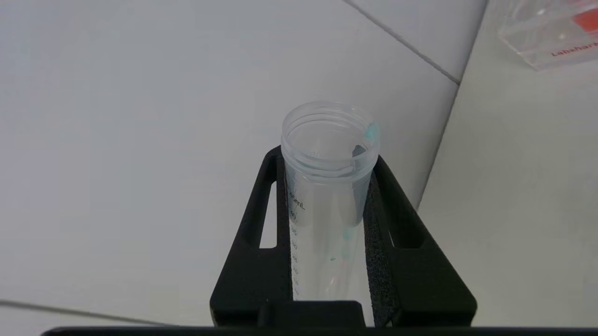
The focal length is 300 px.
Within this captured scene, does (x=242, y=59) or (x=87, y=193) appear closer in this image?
(x=87, y=193)

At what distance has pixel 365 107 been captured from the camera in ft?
1.209

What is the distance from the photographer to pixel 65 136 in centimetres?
24.6

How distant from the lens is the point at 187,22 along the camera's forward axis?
0.278 metres

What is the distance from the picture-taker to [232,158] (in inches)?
12.01

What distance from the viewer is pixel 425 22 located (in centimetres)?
39.3

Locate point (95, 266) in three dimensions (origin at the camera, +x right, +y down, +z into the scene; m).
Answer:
(-0.175, 0.088, 0.261)

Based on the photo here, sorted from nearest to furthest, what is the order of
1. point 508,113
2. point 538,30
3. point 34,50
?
point 34,50 → point 538,30 → point 508,113

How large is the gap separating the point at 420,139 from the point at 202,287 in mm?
328

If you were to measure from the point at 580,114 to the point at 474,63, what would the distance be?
153 mm

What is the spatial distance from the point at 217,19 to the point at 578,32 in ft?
1.078

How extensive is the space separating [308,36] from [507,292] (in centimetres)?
33.0

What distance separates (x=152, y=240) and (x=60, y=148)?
10.8 cm

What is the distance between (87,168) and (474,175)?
411 millimetres

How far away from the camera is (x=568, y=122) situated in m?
0.286

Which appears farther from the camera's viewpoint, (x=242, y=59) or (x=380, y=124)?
(x=380, y=124)

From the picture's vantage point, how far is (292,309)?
0.200ft

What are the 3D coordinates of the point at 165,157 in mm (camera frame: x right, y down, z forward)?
(-121, -8, 278)

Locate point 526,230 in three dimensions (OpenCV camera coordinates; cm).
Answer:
(22.9, 6.4, 29.6)

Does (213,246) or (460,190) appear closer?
(213,246)

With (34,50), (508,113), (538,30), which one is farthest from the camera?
(508,113)

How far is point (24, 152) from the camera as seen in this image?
0.773 ft

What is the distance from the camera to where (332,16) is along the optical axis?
1.113ft
